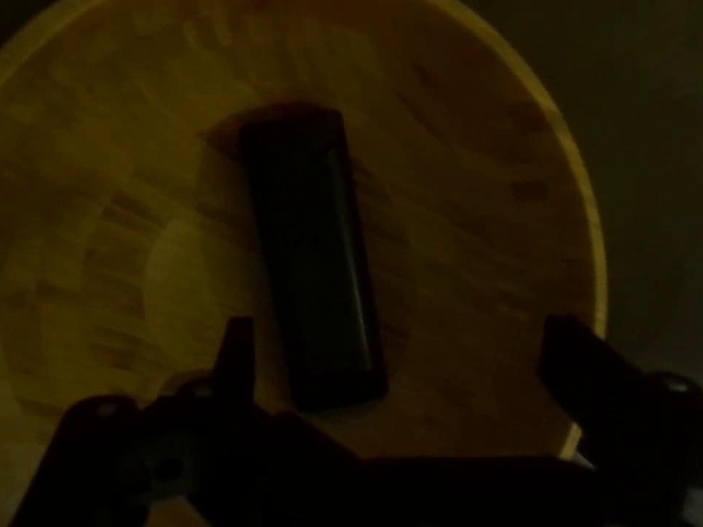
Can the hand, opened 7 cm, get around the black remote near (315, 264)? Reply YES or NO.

YES

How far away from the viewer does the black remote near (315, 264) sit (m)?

About 0.288 m

